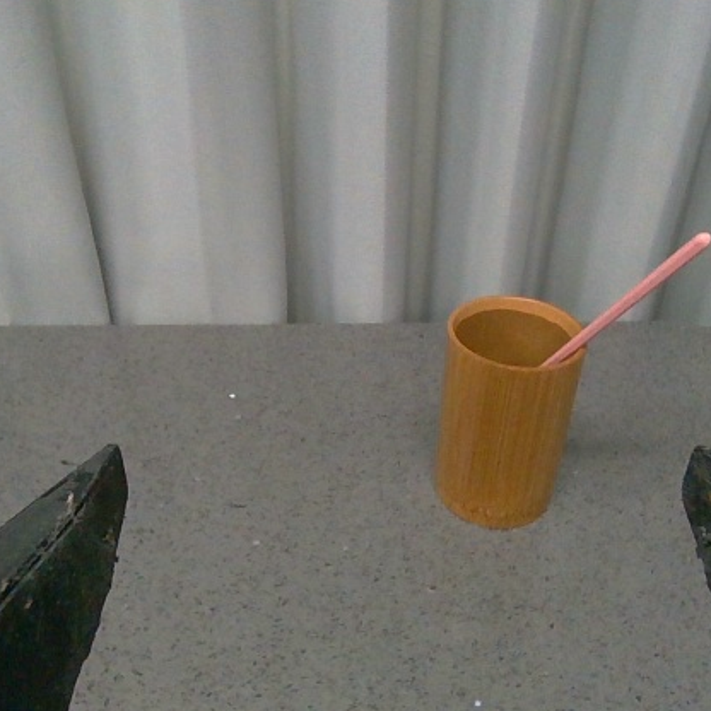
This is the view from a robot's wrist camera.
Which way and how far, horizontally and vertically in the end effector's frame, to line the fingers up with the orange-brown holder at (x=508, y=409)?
Aligning the claw with the orange-brown holder at (x=508, y=409) in the tool frame takes 90 mm to the right and 173 mm down.
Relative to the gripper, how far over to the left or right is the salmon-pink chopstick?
The left/right displacement of the salmon-pink chopstick relative to the tool tip is 145 mm to the right.
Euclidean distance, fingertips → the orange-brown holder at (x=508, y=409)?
Distance from the claw tips to the orange-brown holder is estimated at 303 mm.
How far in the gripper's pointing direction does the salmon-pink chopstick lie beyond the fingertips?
Only counting the approach direction, the salmon-pink chopstick is forward of the fingertip plane by 235 mm.
